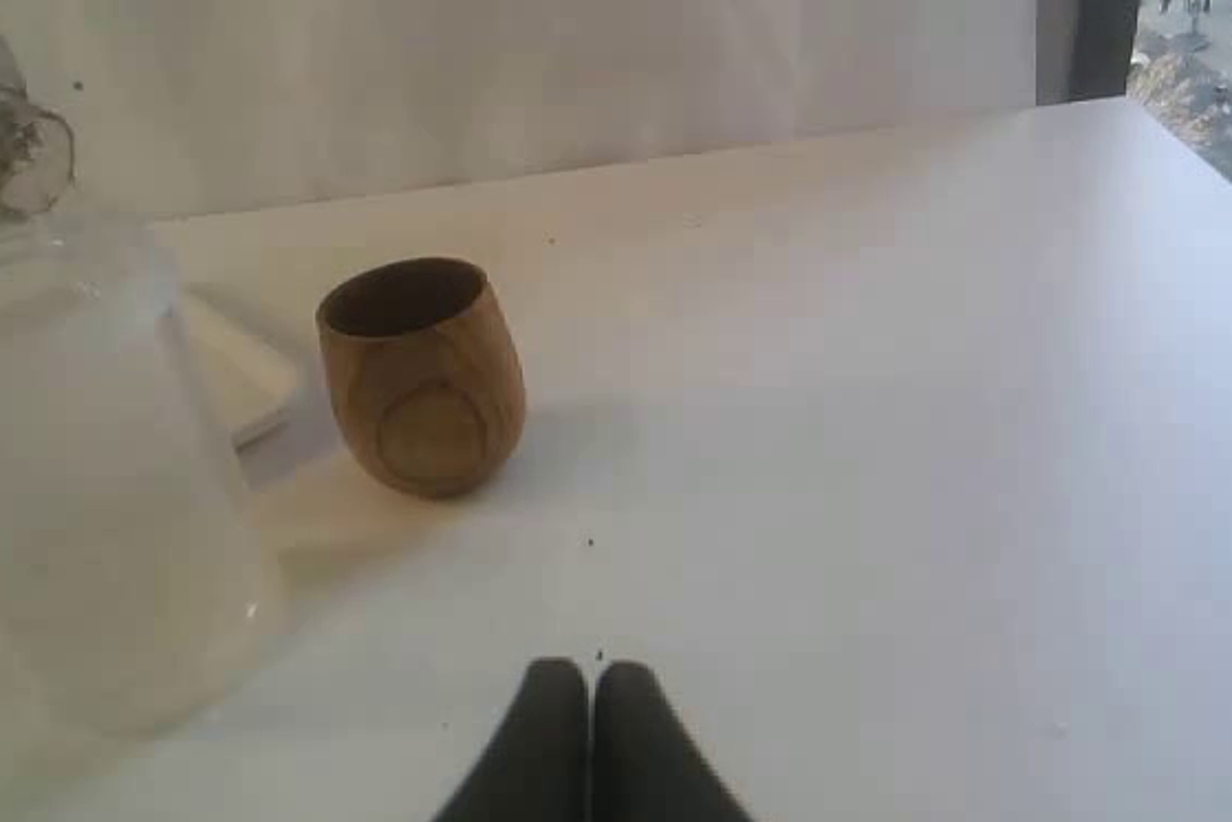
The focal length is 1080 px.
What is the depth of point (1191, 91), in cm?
237.8
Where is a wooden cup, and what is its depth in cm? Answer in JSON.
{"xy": [417, 347], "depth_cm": 41.6}
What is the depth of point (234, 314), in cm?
67.6
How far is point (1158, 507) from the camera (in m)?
0.390
